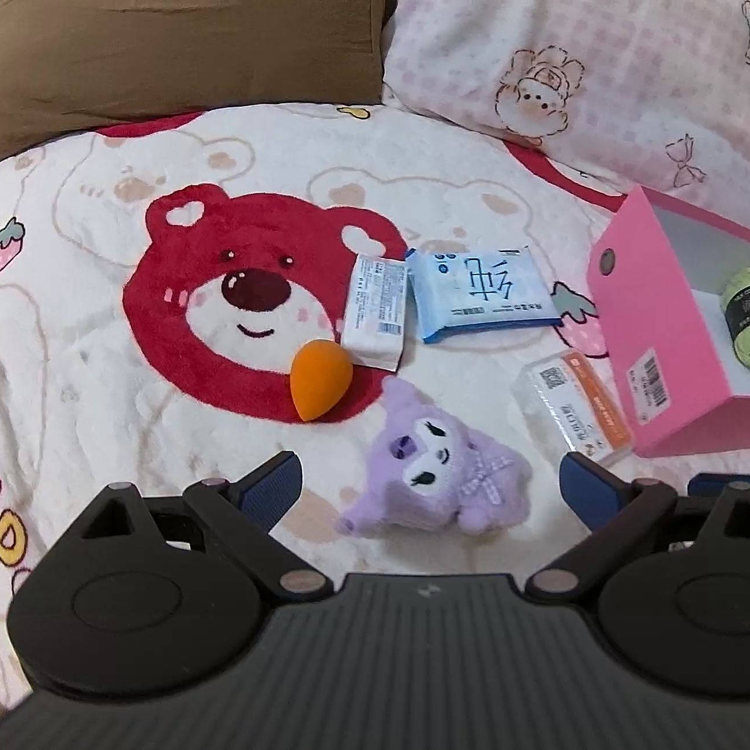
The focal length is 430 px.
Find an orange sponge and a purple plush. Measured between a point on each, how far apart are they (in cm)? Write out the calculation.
Orange sponge: at (323, 371), depth ≈ 26.0 cm
Purple plush: at (432, 469), depth ≈ 23.3 cm
Gap in the image plane ≈ 8.5 cm
Depth gap = 26.0 - 23.3 = 2.7 cm
Straight-line distance = √(gap in the image plane² + depth gap²) = √(8.5² + 2.7²) = 8.9 cm
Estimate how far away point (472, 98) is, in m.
0.437
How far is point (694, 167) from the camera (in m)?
0.441
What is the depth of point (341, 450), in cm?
26.1
